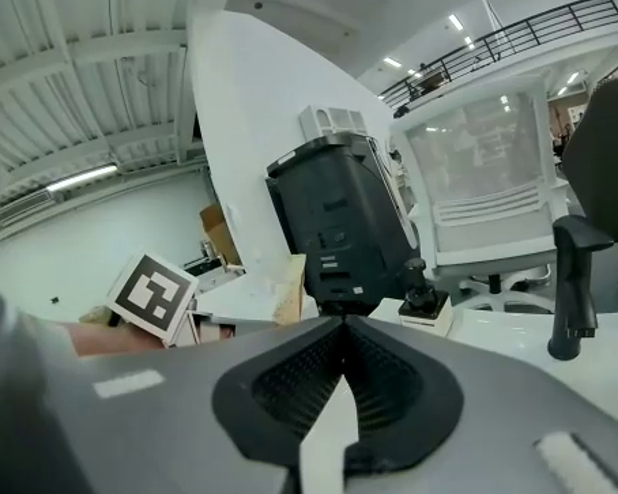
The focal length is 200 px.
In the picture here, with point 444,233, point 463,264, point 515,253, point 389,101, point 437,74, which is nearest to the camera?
point 515,253

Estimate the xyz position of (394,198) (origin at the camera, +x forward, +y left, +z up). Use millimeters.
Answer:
(1044, -468, 266)

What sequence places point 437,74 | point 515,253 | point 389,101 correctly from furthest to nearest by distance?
point 389,101, point 437,74, point 515,253

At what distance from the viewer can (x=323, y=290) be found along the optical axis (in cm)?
116.7

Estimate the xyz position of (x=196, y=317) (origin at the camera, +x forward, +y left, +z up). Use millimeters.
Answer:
(200, 114, -73)

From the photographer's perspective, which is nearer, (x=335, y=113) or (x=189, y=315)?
(x=189, y=315)

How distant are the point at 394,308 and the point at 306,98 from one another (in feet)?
9.079

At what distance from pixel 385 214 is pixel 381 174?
0.217 meters

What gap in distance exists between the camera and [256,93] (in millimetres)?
1929

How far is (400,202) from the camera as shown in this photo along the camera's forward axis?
1099 millimetres

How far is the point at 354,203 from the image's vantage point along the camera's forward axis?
88.9 cm

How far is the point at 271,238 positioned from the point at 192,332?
0.988m

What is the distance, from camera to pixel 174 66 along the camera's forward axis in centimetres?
142.1

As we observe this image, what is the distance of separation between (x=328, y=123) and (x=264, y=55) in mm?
1244

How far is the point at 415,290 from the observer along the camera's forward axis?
0.958 ft

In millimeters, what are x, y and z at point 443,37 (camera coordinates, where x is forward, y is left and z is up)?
(3114, -3517, 5755)

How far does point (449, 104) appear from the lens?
339 mm

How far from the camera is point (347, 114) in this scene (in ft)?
7.719

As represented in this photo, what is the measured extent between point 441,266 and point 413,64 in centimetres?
739.5

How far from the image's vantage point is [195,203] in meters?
3.831

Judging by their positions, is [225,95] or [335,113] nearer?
[225,95]

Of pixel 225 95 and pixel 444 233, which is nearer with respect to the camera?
pixel 444 233

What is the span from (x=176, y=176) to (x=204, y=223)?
2.508m
